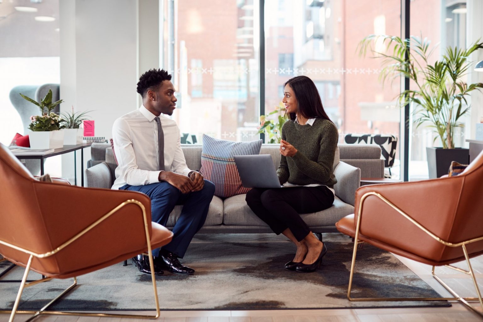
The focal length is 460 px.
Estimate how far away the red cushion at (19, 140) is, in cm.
377.9
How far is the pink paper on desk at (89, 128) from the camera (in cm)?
409.0
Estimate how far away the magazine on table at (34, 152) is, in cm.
281.6
